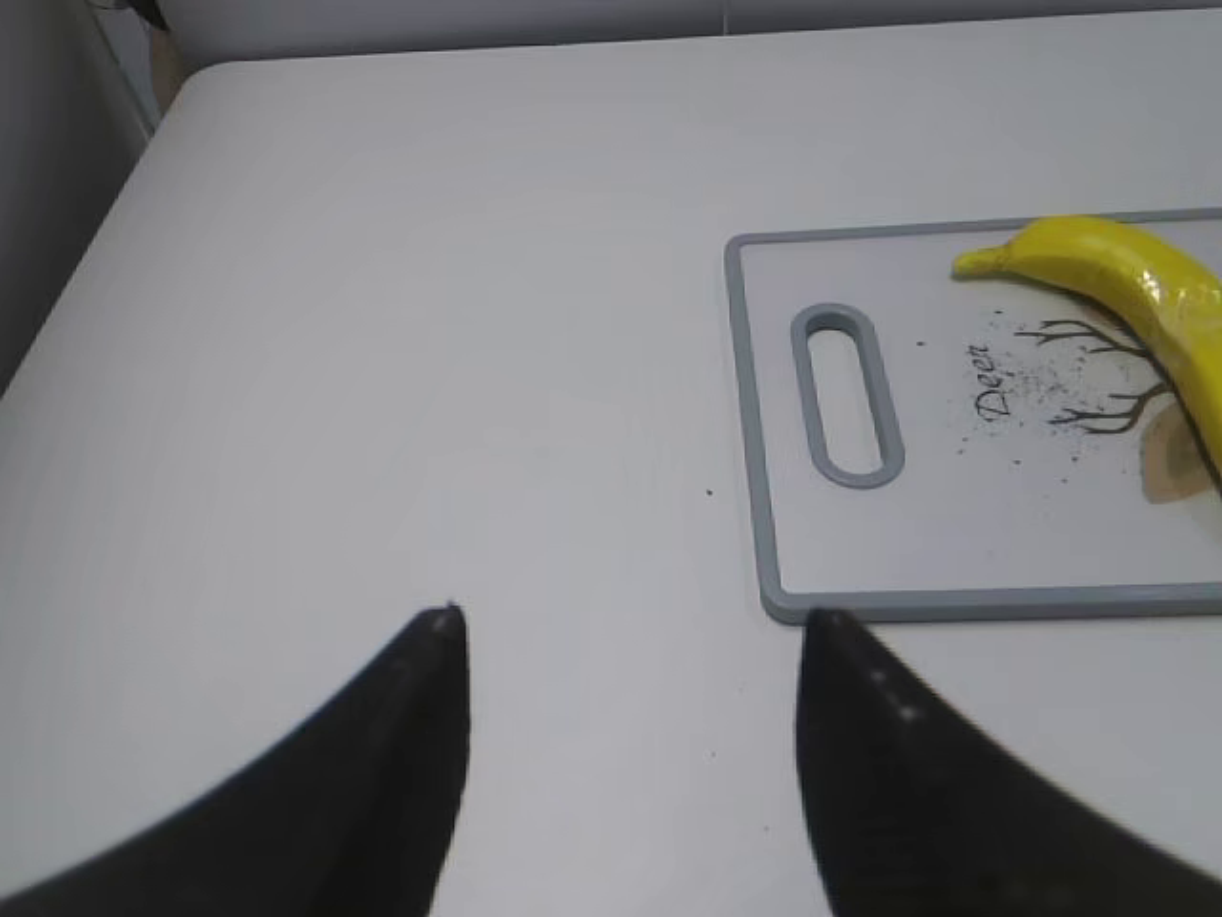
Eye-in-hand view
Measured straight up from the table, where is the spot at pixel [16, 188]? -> 0.9 in
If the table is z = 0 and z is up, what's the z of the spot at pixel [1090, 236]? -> 1.3 in
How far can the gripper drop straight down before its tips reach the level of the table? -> 9.0 in
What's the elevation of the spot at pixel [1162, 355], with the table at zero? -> 0.6 in
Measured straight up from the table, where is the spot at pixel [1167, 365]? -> 0.6 in
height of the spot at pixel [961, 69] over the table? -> 0.0 in
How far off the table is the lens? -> 13.4 in
